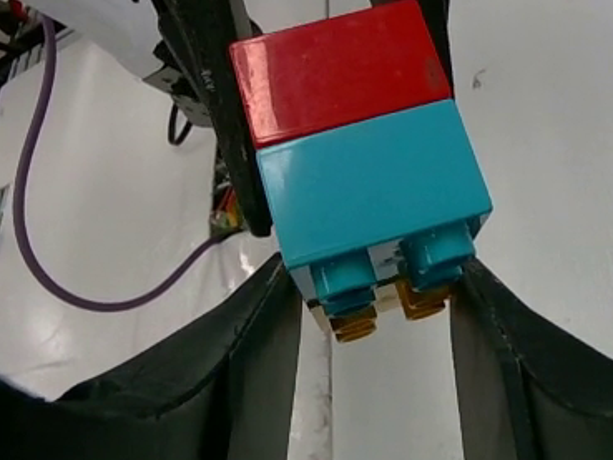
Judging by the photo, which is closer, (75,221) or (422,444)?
(422,444)

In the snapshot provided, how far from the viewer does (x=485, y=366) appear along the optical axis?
0.304 ft

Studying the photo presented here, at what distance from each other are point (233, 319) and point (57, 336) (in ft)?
2.12

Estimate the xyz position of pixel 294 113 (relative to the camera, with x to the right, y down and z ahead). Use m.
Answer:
(-0.002, -0.018, 0.100)

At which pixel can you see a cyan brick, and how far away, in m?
(374, 188), 0.096 m

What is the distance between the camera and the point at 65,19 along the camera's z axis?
45.6 cm

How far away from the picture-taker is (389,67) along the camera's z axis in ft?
0.33

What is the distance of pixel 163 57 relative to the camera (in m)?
0.47

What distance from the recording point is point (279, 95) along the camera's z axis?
101mm

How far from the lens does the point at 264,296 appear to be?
117mm

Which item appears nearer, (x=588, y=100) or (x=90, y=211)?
(x=588, y=100)

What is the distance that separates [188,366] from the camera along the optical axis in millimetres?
88

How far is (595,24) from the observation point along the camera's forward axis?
1.428 ft

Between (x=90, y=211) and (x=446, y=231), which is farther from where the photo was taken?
(x=90, y=211)

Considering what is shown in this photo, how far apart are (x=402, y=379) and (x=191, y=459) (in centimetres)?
38.3

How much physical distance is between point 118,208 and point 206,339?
64.7 centimetres

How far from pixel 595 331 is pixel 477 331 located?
12.03 inches

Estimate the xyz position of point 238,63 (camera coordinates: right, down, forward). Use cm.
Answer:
(-1.1, -2.6, 10.3)
